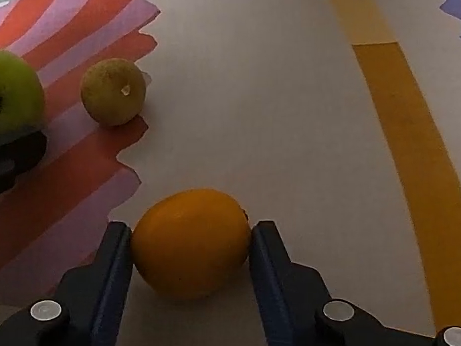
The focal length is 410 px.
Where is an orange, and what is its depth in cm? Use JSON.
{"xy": [192, 242], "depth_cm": 10.4}
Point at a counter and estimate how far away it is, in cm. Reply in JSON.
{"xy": [252, 77], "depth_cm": 18.1}
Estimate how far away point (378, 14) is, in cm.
19.5
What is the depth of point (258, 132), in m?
0.16
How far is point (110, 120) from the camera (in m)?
0.17
